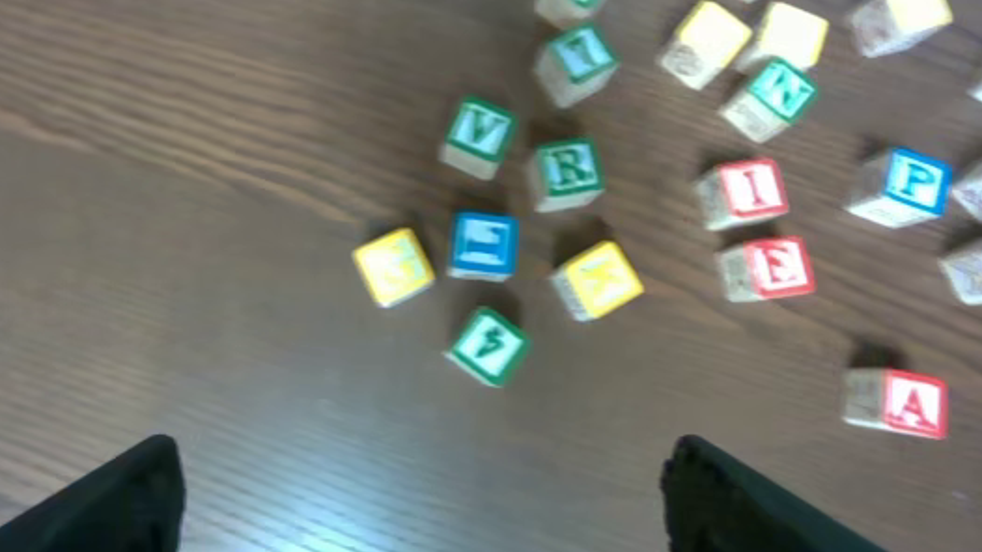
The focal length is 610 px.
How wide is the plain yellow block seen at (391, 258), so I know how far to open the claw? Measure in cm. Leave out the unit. 3.3
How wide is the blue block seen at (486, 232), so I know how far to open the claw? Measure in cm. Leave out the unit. 3.2
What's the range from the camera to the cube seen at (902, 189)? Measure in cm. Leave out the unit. 31.8
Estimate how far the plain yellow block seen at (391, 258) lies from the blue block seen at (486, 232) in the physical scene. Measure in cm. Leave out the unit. 5.0
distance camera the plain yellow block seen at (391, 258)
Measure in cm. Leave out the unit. 30.7
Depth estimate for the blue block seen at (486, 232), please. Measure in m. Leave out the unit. 0.310
